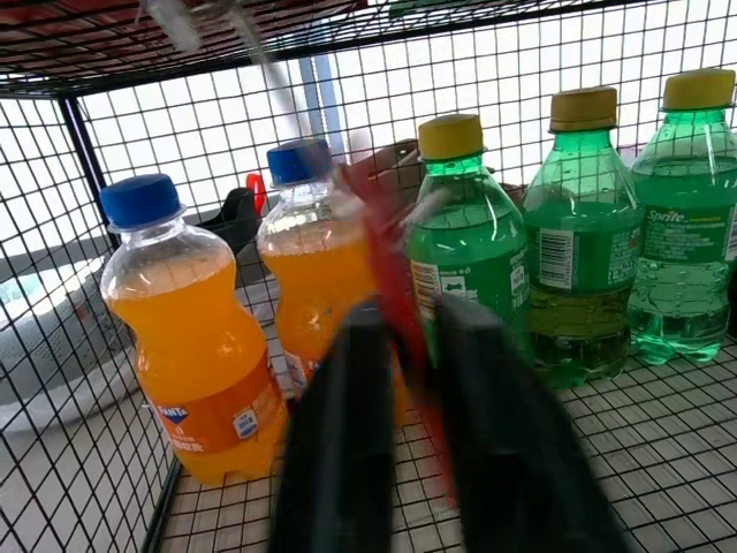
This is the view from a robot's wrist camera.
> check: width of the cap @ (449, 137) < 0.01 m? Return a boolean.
False
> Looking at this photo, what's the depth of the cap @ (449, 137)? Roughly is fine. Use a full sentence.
Relative to the camera, the cap @ (449, 137) sits at a depth of 21 cm.
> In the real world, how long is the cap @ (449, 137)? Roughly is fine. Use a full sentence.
Based on the photo, the length of the cap @ (449, 137) is estimated at 3 cm.
